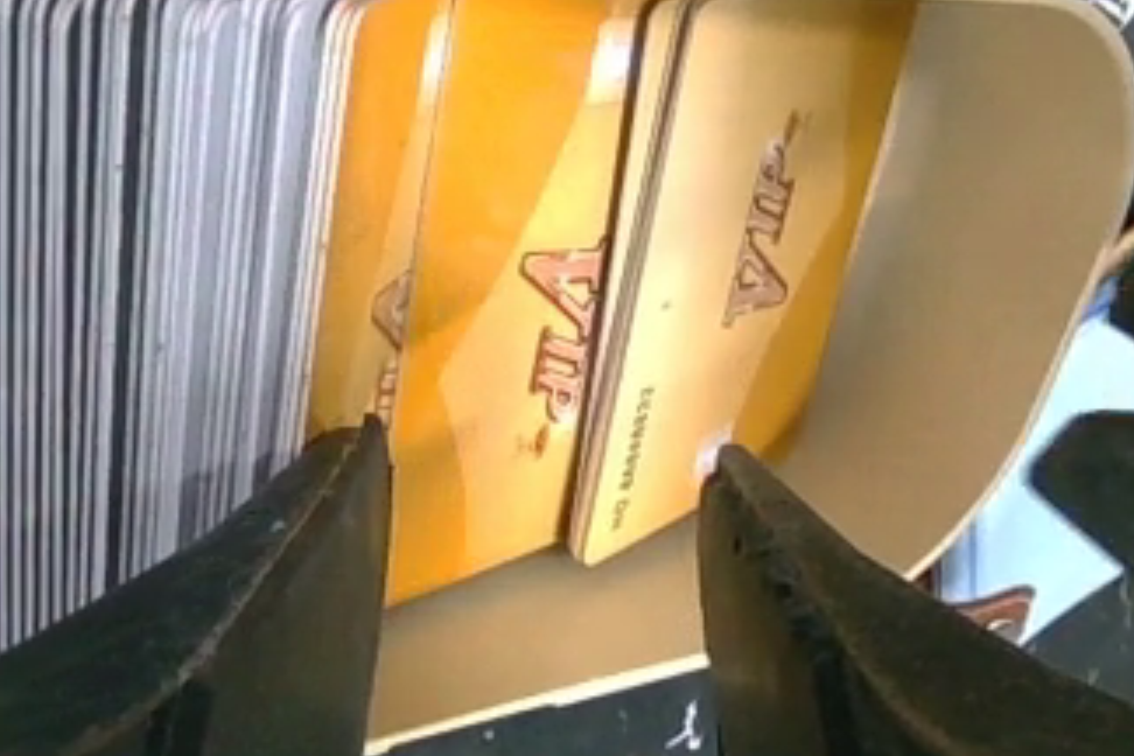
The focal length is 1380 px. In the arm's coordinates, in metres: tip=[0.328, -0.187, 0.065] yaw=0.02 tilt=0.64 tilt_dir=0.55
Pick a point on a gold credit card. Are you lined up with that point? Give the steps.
Gold credit card: pixel (404, 29)
Going straight down, the gripper lands at: (435, 357)
Gap right in the picture ~ -0.007 m
Gap up in the picture ~ 0.047 m
Picture right, in the arm's axes = (cos(yaw), sin(yaw)) = (cos(0.02), sin(0.02)) = (1.000, 0.020)
Picture up, in the arm's axes = (-sin(yaw), cos(yaw)) = (-0.020, 1.000)
Move = gap right * picture right + gap up * picture up = -0.007 * (1.000, 0.020) + 0.047 * (-0.020, 1.000) = (-0.008, 0.047) m
Goal = tip + move = (0.328, -0.187) + (-0.008, 0.047) = (0.320, -0.140) m
Length of the move = sqrt((-0.008)**2 + 0.047**2) = 0.048 m
Lined up (within 0.02 m)? 0.048 >= 0.02, so no
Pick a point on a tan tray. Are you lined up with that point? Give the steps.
Tan tray: pixel (1002, 190)
Going straight down, the gripper lands at: (435, 357)
Gap right in the picture ~ 0.092 m
Gap up in the picture ~ -0.001 m
Picture right, in the arm's axes = (cos(yaw), sin(yaw)) = (cos(0.02), sin(0.02)) = (1.000, 0.020)
Picture up, in the arm's axes = (-sin(yaw), cos(yaw)) = (-0.020, 1.000)
Move = gap right * picture right + gap up * picture up = 0.092 * (1.000, 0.020) + (-0.001) * (-0.020, 1.000) = (0.092, 0.001) m
Goal = tip + move = (0.328, -0.187) + (0.092, 0.001) = (0.420, -0.186) m
Length of the move = sqrt(0.092**2 + 0.001**2) = 0.092 m
Lined up (within 0.02 m)? 0.092 >= 0.02, so no
